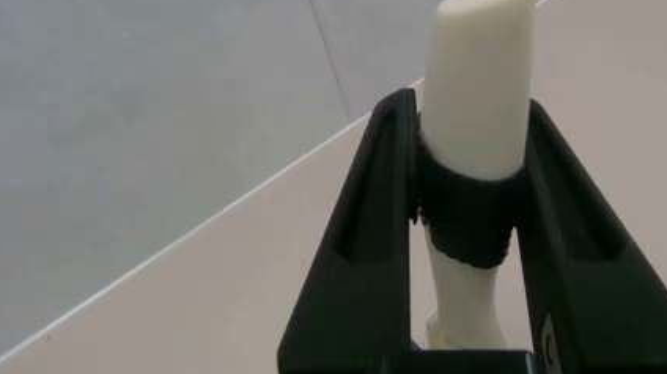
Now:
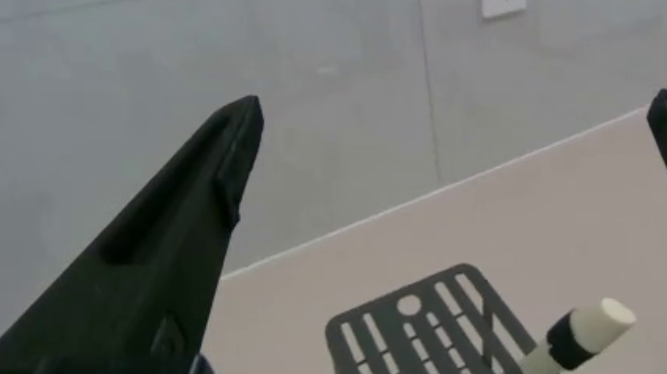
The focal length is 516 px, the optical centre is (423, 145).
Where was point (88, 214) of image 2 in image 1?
out of view
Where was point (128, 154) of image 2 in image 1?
out of view
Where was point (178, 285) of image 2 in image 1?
on the gripper
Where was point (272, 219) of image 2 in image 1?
[136, 213]
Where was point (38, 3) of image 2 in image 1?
out of view
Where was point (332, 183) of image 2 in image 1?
[207, 149]
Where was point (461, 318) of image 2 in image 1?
out of view
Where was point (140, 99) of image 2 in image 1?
out of view
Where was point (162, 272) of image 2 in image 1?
on the gripper
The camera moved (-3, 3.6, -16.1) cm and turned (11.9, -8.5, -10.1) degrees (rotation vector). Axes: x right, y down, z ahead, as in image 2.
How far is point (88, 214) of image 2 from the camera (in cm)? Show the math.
In image 1: out of view, so can't triangulate
Depth by eye ~ 59.6 cm
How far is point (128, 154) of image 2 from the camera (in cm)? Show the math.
In image 1: out of view, so can't triangulate
Depth by eye ~ 59.9 cm
